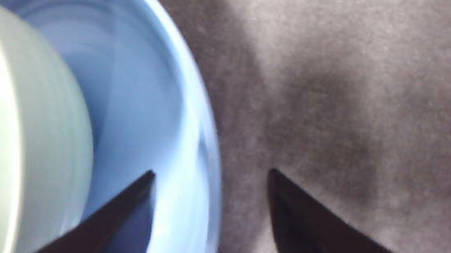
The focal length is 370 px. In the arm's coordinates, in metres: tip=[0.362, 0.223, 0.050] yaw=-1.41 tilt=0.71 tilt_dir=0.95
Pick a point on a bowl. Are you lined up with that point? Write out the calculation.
Bowl: at (19, 140)
Spot straight below the gripper: (213, 182)
Gap right in the image ≈ -0.036 m
Gap up in the image ≈ 0.013 m
Image right, in the arm's axes = (cos(yaw), sin(yaw)) = (cos(-1.41), sin(-1.41)) = (0.160, -0.987)
Image up, in the arm's axes = (-sin(yaw), cos(yaw)) = (0.987, 0.160)
Move = gap right * image right + gap up * image up = -0.036 * (0.160, -0.987) + 0.013 * (0.987, 0.160) = (0.007, 0.038) m
New position = tip + move = (0.362, 0.223) + (0.007, 0.038) = (0.369, 0.261) m
Distance to move = sqrt(0.007^2 + 0.038^2) = 0.039 m
Lined up (within 0.02 m)? 0.039 >= 0.02, so no
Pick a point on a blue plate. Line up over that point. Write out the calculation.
Blue plate: at (128, 56)
Spot straight below the gripper: (213, 182)
Gap right in the image ≈ -0.051 m
Gap up in the image ≈ 0.050 m
Image right, in the arm's axes = (cos(yaw), sin(yaw)) = (cos(-1.41), sin(-1.41)) = (0.160, -0.987)
Image up, in the arm's axes = (-sin(yaw), cos(yaw)) = (0.987, 0.160)
Move = gap right * image right + gap up * image up = -0.051 * (0.160, -0.987) + 0.050 * (0.987, 0.160) = (0.041, 0.058) m
New position = tip + move = (0.362, 0.223) + (0.041, 0.058) = (0.403, 0.281) m
Distance to move = sqrt(0.041^2 + 0.058^2) = 0.071 m
Lined up to begin with (within 0.02 m)? 0.071 >= 0.02, so no
